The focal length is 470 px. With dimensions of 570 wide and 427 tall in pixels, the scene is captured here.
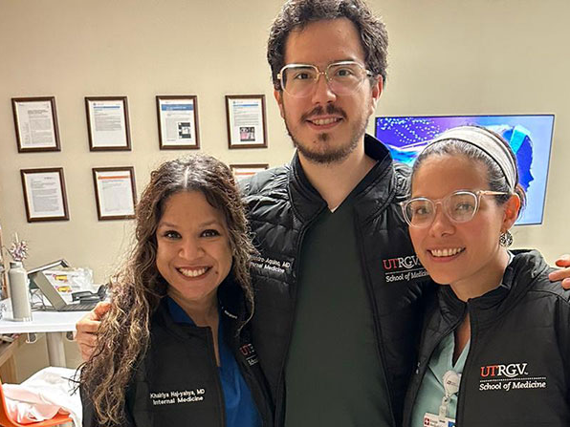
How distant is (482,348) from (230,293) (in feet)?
2.26

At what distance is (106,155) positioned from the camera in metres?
3.39

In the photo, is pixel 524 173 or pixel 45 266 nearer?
pixel 45 266

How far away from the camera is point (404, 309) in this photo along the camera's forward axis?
1.27 meters

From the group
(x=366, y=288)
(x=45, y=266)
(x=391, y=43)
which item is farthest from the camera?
(x=391, y=43)

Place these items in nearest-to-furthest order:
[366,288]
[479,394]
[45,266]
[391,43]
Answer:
1. [479,394]
2. [366,288]
3. [45,266]
4. [391,43]

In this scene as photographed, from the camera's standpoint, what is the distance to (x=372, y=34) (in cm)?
131

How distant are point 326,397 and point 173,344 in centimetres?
43

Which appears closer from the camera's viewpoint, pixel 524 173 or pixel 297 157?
pixel 297 157

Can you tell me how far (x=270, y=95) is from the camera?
351 centimetres

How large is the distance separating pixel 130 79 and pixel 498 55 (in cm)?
278

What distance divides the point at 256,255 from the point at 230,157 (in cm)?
224

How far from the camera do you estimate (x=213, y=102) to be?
11.3 feet

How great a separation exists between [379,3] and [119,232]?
2.58 meters

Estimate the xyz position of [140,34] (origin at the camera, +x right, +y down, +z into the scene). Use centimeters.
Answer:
(-102, -126, 334)

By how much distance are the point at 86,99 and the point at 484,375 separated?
3.15 m

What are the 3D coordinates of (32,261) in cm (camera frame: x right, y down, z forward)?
(-180, 34, 340)

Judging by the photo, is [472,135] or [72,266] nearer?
[472,135]

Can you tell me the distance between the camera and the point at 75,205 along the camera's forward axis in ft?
11.1

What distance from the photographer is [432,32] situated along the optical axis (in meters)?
3.60

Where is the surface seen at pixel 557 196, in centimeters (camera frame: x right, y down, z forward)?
(219, -14, 379)

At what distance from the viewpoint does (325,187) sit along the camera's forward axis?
137 centimetres

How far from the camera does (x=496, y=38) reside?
3.64m
